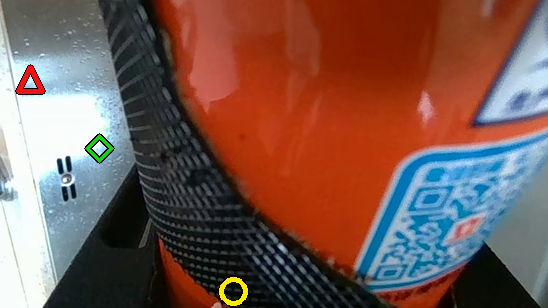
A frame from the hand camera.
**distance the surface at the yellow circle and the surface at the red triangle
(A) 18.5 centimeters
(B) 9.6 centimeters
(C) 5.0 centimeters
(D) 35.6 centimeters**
D

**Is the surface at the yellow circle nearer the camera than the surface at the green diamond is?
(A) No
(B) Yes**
B

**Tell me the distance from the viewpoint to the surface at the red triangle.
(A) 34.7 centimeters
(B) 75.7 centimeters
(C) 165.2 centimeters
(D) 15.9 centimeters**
A

